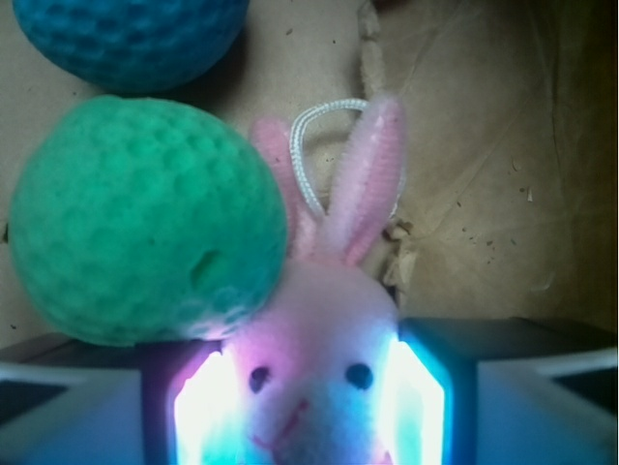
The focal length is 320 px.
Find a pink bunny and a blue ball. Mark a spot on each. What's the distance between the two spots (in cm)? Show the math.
Pink bunny: pixel (324, 330), depth ≈ 5.4 cm
Blue ball: pixel (131, 40), depth ≈ 4.3 cm
Gap in the image plane ≈ 5.2 cm
Depth gap = 5.4 − 4.3 = 1.1 cm
Total distance = √(gap in the image plane² + depth gap²) = √(5.2² + 1.1²) = 5.3 cm
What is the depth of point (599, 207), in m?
0.073
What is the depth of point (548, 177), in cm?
7.5
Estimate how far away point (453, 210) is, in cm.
7.3
